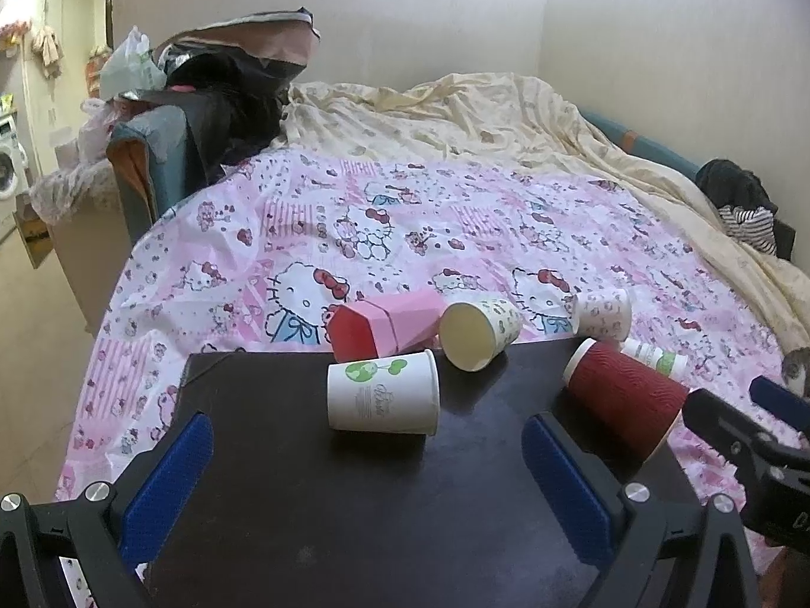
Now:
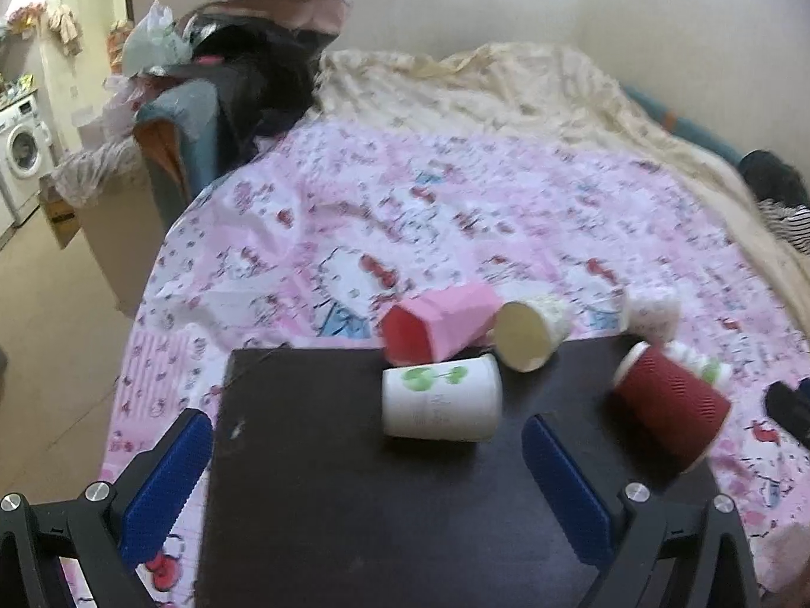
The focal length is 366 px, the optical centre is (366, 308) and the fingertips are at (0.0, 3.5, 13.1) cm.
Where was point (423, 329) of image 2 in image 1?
[367, 328]
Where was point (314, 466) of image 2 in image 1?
[265, 459]
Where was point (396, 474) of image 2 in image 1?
[347, 468]
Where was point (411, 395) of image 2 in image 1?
[353, 388]
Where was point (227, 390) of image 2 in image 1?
[183, 389]
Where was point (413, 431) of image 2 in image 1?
[357, 423]
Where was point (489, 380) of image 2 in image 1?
[428, 372]
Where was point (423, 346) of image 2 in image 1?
[367, 344]
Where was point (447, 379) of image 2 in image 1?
[387, 370]
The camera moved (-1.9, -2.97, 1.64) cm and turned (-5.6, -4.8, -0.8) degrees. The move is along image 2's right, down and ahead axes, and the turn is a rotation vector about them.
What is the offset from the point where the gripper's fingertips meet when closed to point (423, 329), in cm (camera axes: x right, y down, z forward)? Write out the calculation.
Match in image 1: (367, 328)
Lens distortion: small
Corrected for the turn = (367, 328) rotated by (5.6, 4.8, 0.8) degrees = (398, 292)
Disparity in y = 292 - 329 = -37 px
Pixels from centre = 292 - 308 = -16 px
Depth = (focal length * move down - pixels from centre * move ahead) / disparity = (366 * (-2.97) - (-16) * 1.64) / (-37) = (-1087.02 - (-26.24)) / (-37) = -1060.78 / (-37) = 28.7 cm
Right of the camera ~ 4.6 cm
Down from the camera ~ 1.6 cm
From the fingertips = (right, down, depth) - fingertips = (4.6, 1.6, 28.7) - (0.0, 3.5, 13.1) = (4.6, -1.9, 15.6) cm
If I closed now, would that point be between the fingertips? no
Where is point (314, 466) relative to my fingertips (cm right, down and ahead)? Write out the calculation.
Match in image 1: (265, 459)
Lens distortion: large, but it has little effect on this depth
Corrected for the turn = (265, 459) rotated by (5.6, 4.8, 0.8) degrees = (298, 415)
Disparity in y = 415 - 466 = -51 px
Pixels from centre = 415 - 308 = 107 px
Depth = (focal length * move down - pixels from centre * move ahead) / disparity = (366 * (-2.97) - 107 * 1.64) / (-51) = (-1087.02 - 175.48) / (-51) = -1262.5 / (-51) = 24.8 cm
Right of the camera ~ -3.8 cm
Down from the camera ~ 11.5 cm
From the fingertips = (right, down, depth) - fingertips = (-3.8, 11.5, 24.8) - (0.0, 3.5, 13.1) = (-3.8, 8.0, 11.7) cm
If I closed now, would that point be between the fingertips? no
